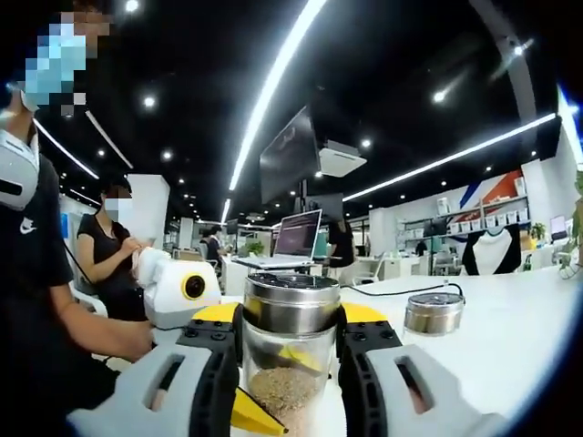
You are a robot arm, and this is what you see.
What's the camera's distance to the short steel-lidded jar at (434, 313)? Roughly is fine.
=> about 10 cm
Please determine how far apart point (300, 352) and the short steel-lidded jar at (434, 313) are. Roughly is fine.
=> about 10 cm
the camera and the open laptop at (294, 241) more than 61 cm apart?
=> yes
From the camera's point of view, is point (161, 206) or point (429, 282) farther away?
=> point (161, 206)
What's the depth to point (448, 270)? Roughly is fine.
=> about 287 cm
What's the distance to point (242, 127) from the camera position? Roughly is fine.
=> about 297 cm
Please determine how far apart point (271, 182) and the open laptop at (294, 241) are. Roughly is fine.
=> about 39 cm
